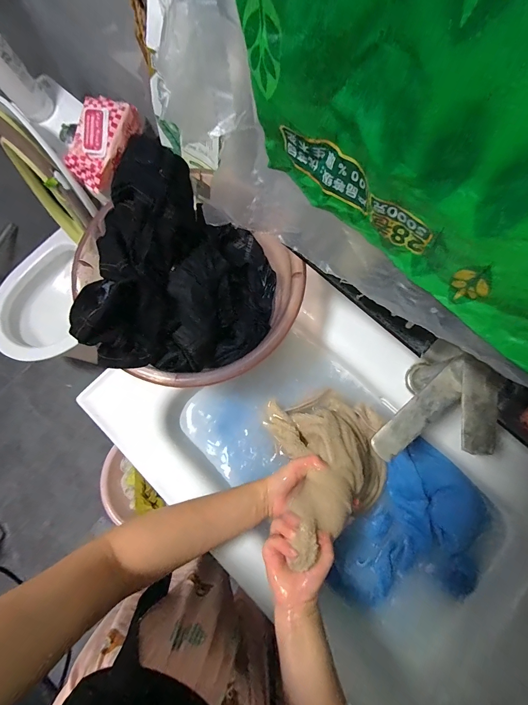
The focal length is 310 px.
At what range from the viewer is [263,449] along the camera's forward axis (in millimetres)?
576

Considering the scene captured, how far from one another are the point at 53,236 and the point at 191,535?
110.0cm

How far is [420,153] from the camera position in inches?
6.11

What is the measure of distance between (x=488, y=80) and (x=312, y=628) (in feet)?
1.621

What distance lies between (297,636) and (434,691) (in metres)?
0.286

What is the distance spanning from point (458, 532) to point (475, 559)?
4.7 cm

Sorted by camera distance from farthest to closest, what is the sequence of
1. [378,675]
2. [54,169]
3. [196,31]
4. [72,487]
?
[72,487], [54,169], [378,675], [196,31]

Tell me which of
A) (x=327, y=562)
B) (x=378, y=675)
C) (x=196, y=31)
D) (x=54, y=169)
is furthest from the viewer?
(x=54, y=169)

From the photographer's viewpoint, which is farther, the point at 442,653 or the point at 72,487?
the point at 72,487

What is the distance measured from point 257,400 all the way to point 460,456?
1.212 feet

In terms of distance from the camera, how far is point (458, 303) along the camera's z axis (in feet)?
0.727

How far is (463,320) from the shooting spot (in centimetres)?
22.4

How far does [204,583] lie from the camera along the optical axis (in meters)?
0.576

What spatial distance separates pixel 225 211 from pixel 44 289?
107.1 centimetres

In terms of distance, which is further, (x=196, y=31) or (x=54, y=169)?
(x=54, y=169)

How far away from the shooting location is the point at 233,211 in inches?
12.53

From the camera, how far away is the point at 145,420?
55.9 cm

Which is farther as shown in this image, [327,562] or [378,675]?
[378,675]

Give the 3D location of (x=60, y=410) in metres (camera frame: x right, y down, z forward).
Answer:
(-0.895, 0.255, 1.378)

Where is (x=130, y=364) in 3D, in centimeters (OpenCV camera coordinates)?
(-18.1, 1.6, 42.3)

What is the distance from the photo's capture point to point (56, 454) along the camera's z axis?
1328 mm

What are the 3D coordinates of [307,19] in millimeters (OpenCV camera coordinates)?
(21, -164, 154)

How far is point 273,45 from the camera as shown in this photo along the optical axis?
0.170 meters
